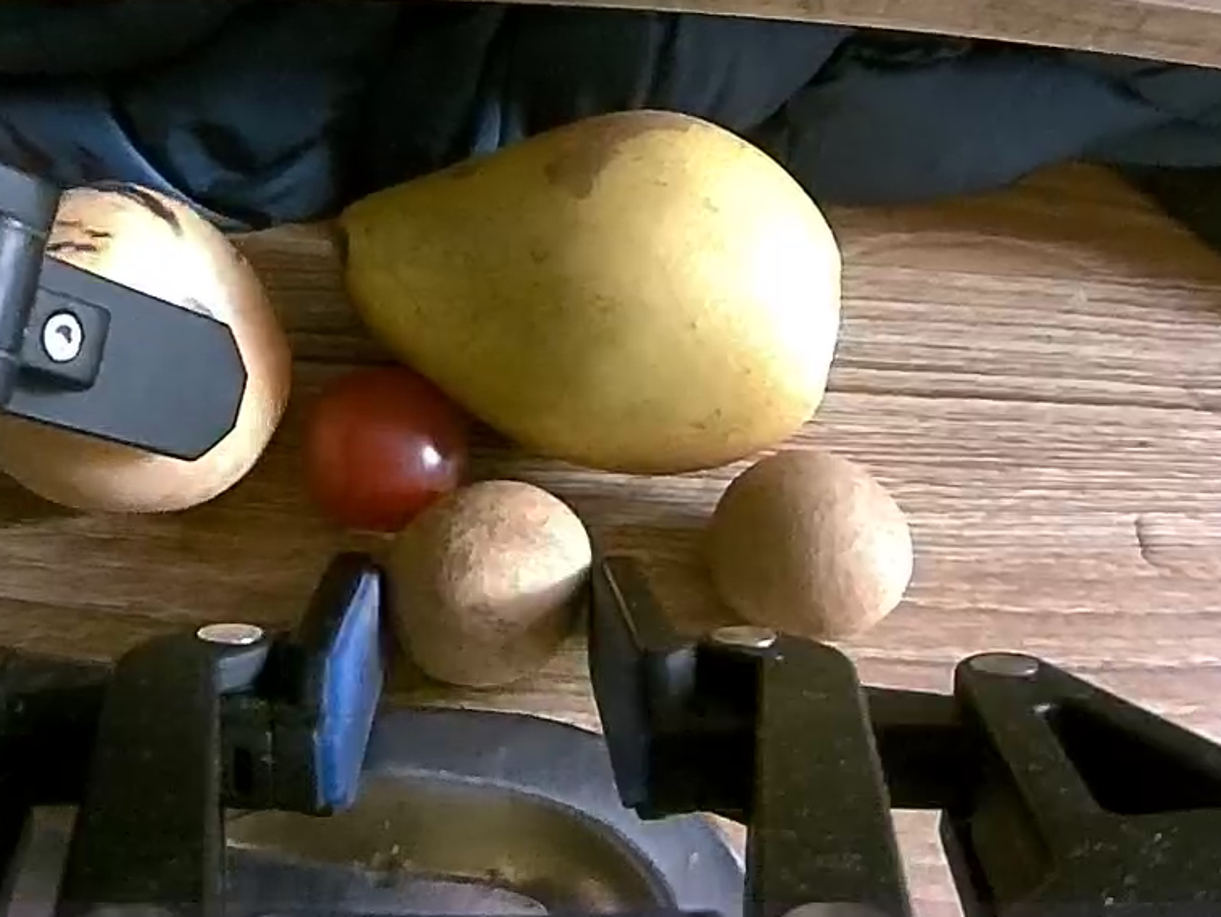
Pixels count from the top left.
Input: In the real world, how wide is the yellow pear?
Output: Approximately 2.4 in.
Input: 2 in wide hole, the cherry tomato pass or not
Output: yes
Input: what is distance of the yellow pear to the camera
Output: It's 6.2 in away.
